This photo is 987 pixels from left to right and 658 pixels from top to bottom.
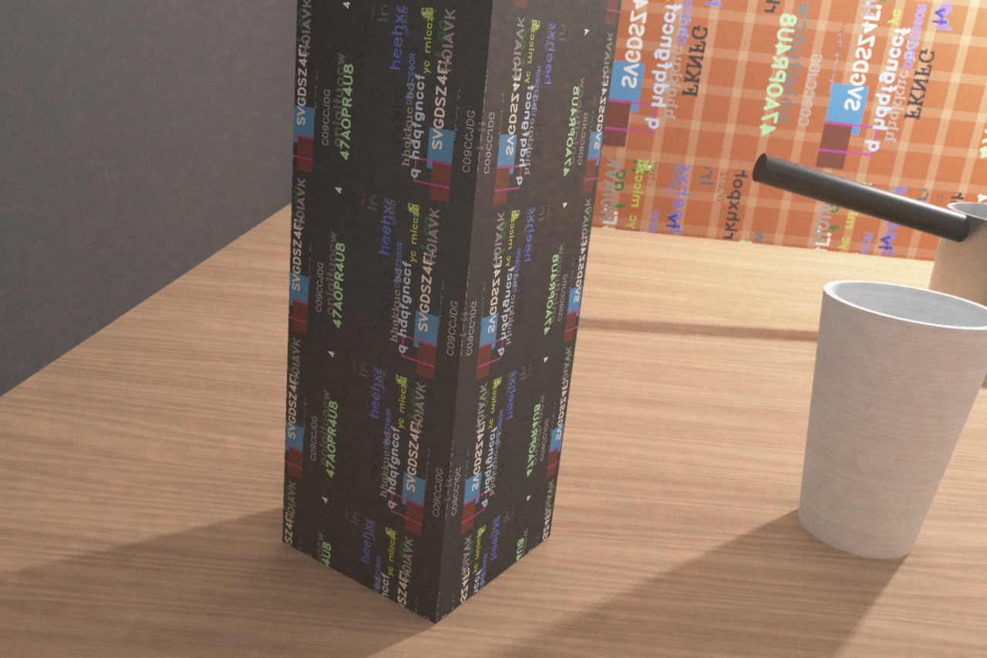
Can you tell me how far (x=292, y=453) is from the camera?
29.9cm

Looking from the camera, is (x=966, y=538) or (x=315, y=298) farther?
(x=966, y=538)

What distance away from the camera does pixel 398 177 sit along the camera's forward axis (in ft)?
0.815

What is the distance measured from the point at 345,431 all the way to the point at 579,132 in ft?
0.401

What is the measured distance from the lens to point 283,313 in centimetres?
56.8

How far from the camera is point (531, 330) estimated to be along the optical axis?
28.0 centimetres

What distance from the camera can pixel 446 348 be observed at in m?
0.251

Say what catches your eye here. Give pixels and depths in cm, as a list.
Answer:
- cup (886, 411): 32.1 cm

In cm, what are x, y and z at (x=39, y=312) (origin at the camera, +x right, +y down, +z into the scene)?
(-22.8, -0.8, 43.4)

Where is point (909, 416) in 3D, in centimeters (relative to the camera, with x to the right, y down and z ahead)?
(15.4, 3.2, 31.9)

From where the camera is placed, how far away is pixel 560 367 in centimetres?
30.5

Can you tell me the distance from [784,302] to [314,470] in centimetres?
54.0

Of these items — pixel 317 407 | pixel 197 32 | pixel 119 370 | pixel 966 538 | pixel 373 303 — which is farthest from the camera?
pixel 197 32

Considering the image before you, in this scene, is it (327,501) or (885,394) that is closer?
(327,501)

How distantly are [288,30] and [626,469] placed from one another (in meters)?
0.642

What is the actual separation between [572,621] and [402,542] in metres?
0.063

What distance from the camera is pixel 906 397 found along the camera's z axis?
1.039 feet

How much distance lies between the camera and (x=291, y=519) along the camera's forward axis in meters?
0.307
